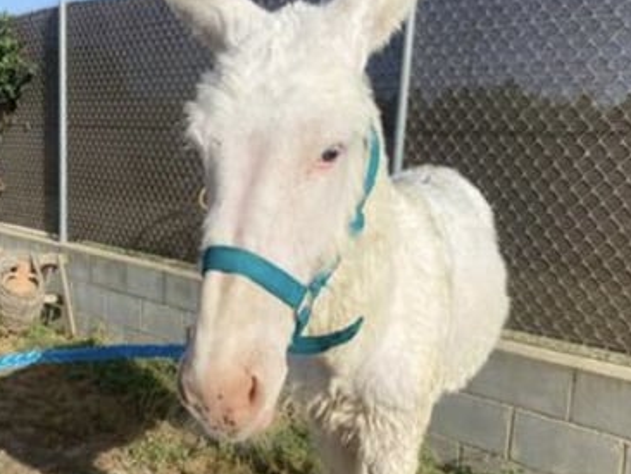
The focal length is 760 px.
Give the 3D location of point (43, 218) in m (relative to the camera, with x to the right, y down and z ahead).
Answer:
(-2.67, -0.17, 7.58)

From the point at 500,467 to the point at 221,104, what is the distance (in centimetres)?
288

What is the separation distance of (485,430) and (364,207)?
7.47ft

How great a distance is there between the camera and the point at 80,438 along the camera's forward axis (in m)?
4.55

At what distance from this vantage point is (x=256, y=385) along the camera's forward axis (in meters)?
1.48

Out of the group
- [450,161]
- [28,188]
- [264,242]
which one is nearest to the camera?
[264,242]

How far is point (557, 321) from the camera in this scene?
158 inches

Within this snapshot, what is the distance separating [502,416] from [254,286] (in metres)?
2.71

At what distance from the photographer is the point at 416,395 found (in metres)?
2.25

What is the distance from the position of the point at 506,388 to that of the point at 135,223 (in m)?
3.77

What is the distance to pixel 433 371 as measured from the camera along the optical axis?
7.90 feet

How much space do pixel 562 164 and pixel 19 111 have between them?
584 centimetres

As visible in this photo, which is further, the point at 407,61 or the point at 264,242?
the point at 407,61

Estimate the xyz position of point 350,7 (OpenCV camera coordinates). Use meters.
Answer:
(0.09, -0.55, 1.91)

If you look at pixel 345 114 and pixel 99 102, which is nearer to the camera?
pixel 345 114

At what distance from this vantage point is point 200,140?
1.65m

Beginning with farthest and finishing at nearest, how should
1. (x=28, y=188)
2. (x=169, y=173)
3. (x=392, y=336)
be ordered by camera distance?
1. (x=28, y=188)
2. (x=169, y=173)
3. (x=392, y=336)

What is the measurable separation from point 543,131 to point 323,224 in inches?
109

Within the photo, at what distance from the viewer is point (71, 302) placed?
22.0 ft

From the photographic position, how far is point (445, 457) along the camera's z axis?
4.07 metres

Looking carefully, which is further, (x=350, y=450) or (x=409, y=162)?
(x=409, y=162)

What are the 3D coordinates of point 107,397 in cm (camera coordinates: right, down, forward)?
(-144, 111, 519)

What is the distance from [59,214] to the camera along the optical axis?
7279 millimetres
